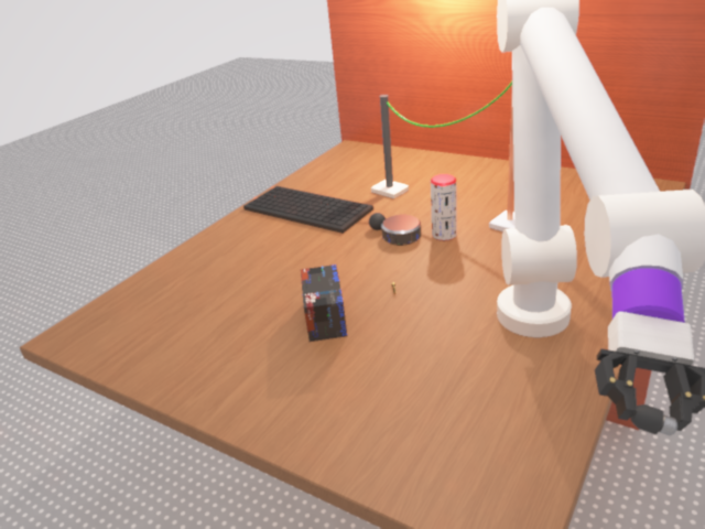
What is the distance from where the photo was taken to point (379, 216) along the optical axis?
134.3cm

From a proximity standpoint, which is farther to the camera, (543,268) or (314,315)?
(314,315)

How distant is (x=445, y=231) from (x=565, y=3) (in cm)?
53.0

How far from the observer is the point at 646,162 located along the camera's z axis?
4.780ft

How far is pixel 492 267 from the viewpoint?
3.914ft

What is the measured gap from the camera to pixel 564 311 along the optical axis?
0.995 metres

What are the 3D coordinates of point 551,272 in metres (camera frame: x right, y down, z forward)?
(0.308, 0.013, 0.947)

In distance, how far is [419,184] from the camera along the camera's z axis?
5.113 ft

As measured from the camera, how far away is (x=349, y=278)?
120.6cm

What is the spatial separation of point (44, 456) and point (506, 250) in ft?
5.617

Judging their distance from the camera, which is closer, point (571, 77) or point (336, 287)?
point (571, 77)

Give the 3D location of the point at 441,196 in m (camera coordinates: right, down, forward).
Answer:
(0.180, -0.138, 1.242)

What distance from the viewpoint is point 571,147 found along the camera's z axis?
2.458 ft

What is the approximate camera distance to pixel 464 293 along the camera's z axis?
1125 millimetres

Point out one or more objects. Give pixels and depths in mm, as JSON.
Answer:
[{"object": "can", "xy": [444, 207], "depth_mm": 1253}, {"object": "box", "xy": [323, 303], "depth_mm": 1009}, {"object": "plug", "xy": [653, 420], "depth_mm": 538}]

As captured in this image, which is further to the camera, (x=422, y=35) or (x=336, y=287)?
(x=422, y=35)

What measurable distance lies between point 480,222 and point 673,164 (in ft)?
1.609

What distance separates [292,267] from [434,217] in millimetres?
314
